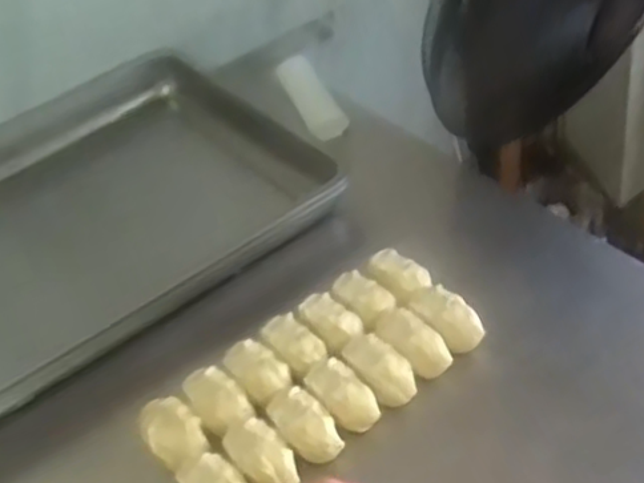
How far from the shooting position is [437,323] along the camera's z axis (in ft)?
2.449

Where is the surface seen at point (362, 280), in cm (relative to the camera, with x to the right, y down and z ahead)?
(3.9, 3.7, 80.3)

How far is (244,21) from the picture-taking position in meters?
1.188

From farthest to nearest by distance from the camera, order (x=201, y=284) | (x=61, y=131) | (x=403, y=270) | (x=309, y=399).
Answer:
1. (x=61, y=131)
2. (x=201, y=284)
3. (x=403, y=270)
4. (x=309, y=399)

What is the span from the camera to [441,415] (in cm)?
72.0

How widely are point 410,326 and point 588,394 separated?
165mm

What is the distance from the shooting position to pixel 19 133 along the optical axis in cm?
110.9

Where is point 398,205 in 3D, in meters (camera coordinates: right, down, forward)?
(0.086, -0.039, 0.955)

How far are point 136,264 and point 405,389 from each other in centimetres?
60.1

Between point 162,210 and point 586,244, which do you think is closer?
point 586,244

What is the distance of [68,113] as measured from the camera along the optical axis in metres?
1.122

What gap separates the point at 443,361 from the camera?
73.0cm

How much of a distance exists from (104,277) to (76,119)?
21.3 centimetres

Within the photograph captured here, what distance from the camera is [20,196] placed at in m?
1.142

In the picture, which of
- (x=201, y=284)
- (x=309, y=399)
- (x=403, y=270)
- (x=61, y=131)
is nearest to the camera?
(x=309, y=399)

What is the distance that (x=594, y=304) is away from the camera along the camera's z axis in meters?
0.774

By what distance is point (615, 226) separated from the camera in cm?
155.5

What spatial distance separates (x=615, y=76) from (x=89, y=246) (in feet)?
2.828

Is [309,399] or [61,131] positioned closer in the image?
[309,399]

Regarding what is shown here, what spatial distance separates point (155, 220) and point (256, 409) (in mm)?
543

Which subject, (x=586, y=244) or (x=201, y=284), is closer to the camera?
(x=586, y=244)

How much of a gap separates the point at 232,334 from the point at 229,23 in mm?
467

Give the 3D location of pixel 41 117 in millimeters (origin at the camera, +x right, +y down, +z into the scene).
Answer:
(-332, -146, 1112)
